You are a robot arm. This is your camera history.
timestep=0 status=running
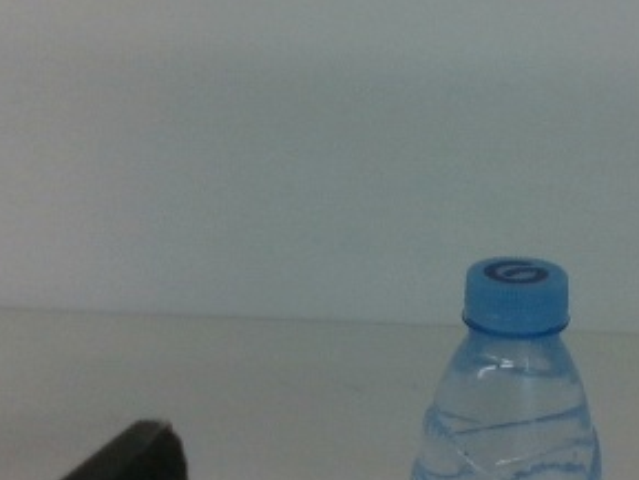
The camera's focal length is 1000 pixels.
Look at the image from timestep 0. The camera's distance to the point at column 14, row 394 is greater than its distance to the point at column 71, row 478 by 48 cm.
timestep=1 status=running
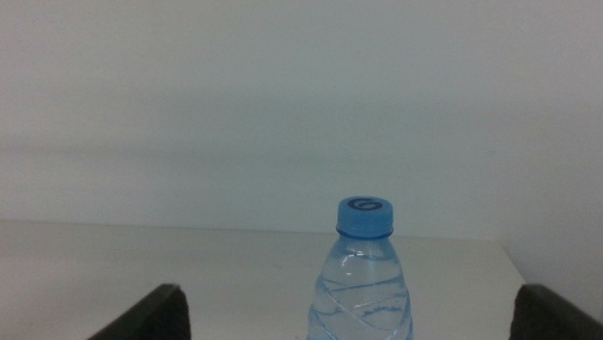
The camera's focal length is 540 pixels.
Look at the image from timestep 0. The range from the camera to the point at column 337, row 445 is 52 cm.
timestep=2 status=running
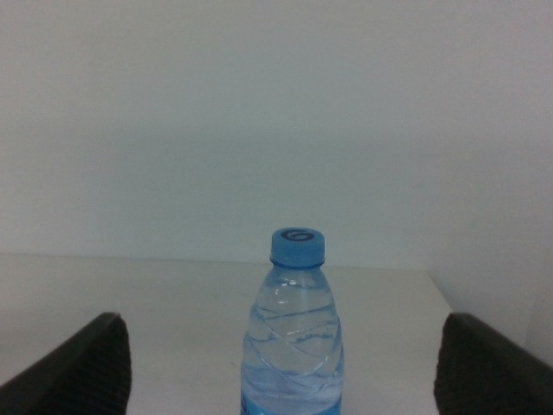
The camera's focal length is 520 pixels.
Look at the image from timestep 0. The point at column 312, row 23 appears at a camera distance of 59 cm.
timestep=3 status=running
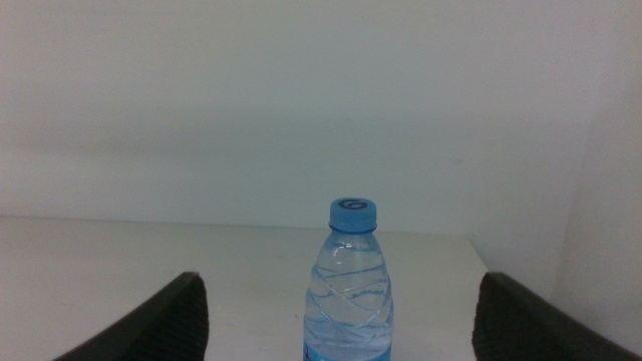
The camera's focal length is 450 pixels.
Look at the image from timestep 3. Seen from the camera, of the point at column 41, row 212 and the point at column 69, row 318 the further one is the point at column 41, row 212.
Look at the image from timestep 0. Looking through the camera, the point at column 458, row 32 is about 58 cm away.
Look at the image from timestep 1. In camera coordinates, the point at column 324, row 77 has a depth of 59 cm.
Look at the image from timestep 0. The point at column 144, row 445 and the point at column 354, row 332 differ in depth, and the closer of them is the point at column 144, row 445.
